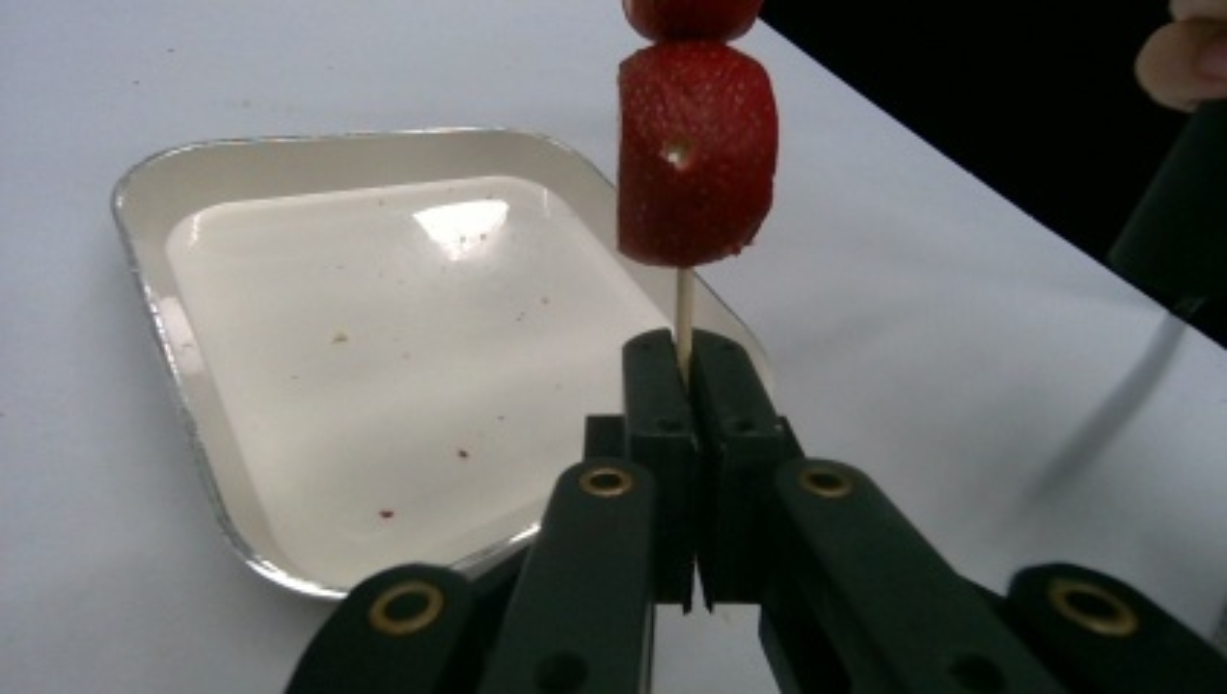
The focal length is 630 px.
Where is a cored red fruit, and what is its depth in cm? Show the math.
Pixel: (701, 122)
Endpoints: (697, 41), (697, 264)
Span in pixels = 264 - 41 = 223 px
Actual span: about 2.9 cm
Depth = focal length * actual span / span in pixels = 630 * 2.9 / 223 = 8.2 cm
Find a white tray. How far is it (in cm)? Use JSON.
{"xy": [397, 299], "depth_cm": 18.7}
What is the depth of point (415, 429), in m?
0.160
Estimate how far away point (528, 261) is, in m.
0.218
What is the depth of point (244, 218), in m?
0.191
